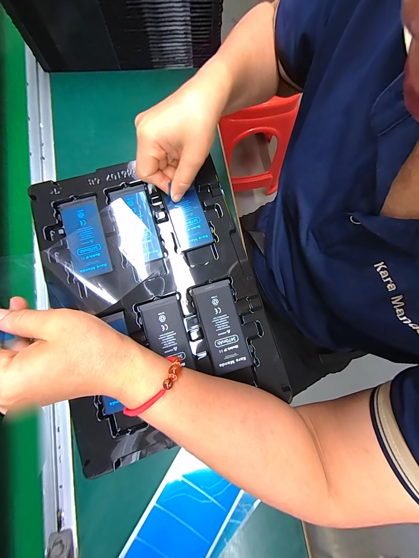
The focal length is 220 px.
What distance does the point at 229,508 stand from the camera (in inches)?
11.71

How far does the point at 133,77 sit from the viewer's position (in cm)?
42.2

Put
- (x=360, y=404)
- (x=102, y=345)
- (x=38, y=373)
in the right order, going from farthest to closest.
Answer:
(x=360, y=404) → (x=102, y=345) → (x=38, y=373)

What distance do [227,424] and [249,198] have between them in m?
1.162

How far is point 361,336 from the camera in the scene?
0.241 metres

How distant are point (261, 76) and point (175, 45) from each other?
0.793 feet

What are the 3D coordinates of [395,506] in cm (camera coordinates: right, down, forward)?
(14.1, 17.3, 16.6)

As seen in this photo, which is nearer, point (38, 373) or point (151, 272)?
point (38, 373)

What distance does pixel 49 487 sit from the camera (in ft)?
0.996

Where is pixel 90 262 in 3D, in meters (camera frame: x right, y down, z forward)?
(-0.140, -0.019, 0.257)

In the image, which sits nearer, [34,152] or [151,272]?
[151,272]

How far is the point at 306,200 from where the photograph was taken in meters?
0.263

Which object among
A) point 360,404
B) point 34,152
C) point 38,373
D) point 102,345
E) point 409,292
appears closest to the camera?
point 38,373

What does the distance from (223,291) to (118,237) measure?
0.464 ft

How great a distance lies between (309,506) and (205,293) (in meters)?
0.208

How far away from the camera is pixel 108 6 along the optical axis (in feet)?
1.101

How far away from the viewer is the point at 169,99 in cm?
22.1

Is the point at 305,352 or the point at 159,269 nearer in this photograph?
the point at 159,269

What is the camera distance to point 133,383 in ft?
0.559

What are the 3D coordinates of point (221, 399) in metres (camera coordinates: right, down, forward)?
(0.010, 0.103, 0.188)

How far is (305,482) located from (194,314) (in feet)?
0.581

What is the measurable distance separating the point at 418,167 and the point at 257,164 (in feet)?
4.050

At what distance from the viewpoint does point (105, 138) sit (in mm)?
399
